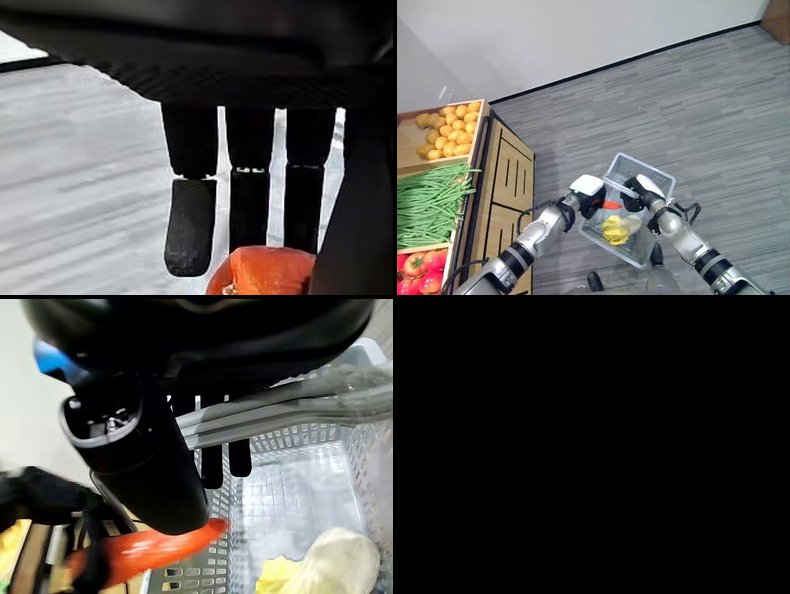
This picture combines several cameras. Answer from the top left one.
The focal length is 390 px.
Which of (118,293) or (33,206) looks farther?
(33,206)

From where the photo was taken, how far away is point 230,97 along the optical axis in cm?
8.3

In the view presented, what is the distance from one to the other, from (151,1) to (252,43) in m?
0.014

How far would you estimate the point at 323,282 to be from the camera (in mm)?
63

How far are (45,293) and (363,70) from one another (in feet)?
3.002

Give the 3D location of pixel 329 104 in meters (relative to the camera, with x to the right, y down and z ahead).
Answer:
(0.024, -0.008, 0.071)

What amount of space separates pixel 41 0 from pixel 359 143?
0.154 ft

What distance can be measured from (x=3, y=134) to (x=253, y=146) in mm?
1301

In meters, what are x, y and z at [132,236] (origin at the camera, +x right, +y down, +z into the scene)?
(-0.149, 0.215, 0.963)

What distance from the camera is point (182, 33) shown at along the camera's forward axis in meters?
0.058

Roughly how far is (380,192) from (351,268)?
14mm

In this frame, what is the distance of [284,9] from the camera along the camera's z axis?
0.164 feet

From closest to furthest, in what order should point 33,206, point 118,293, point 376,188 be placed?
point 376,188
point 118,293
point 33,206

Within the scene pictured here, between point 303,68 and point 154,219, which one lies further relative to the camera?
point 154,219

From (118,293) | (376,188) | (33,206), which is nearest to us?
(376,188)

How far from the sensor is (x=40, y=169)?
117.8cm

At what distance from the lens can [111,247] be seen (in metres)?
0.940

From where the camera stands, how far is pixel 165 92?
3.33 inches

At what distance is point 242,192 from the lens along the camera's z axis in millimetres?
149

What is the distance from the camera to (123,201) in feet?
3.489

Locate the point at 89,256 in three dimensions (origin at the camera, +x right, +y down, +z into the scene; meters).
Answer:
(-0.236, 0.246, 0.922)

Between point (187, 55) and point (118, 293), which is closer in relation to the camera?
point (187, 55)
